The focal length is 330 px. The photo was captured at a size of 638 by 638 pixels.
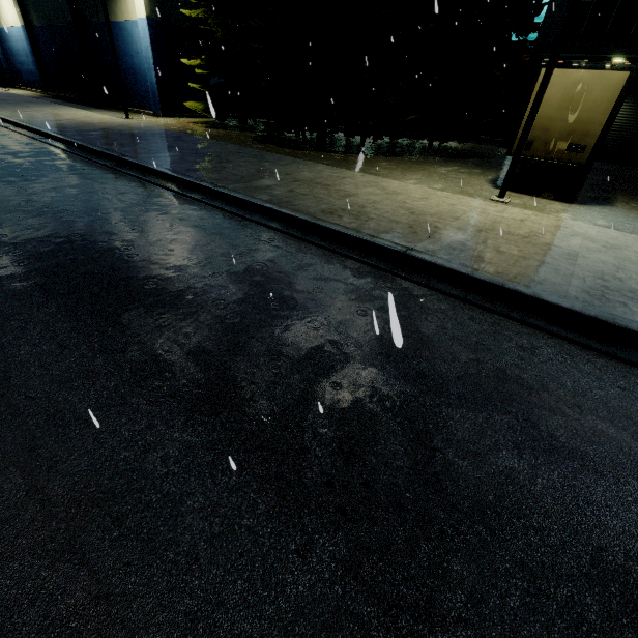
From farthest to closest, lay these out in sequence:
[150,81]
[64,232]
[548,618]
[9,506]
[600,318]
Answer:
[150,81]
[64,232]
[600,318]
[9,506]
[548,618]

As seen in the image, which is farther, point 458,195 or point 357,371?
point 458,195

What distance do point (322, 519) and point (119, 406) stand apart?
6.84 ft

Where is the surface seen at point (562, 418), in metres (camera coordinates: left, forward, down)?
(-2.46, 3.40, 1.00)

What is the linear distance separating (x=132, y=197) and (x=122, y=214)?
1356mm

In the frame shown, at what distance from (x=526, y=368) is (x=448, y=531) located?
2394 millimetres

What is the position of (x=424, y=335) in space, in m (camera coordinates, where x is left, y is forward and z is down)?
(-1.38, 4.38, 0.21)

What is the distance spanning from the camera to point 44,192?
26.0 ft

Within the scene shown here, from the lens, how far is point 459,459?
2918mm

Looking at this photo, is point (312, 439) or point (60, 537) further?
point (312, 439)

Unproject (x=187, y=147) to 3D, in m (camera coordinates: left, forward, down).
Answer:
(5.20, 12.93, -6.79)

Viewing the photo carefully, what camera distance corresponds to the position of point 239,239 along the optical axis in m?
6.48

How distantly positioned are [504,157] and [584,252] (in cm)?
1523

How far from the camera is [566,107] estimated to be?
32.0 ft

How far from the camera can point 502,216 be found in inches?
326

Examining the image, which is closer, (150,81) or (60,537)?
(60,537)

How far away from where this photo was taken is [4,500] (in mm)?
2328

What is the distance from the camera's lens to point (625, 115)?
19.5 m

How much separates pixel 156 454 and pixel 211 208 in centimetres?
653

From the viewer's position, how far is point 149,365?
352cm

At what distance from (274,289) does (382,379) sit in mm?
2243

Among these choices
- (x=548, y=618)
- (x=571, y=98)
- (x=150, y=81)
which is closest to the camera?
(x=548, y=618)

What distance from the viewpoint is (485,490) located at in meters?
2.71
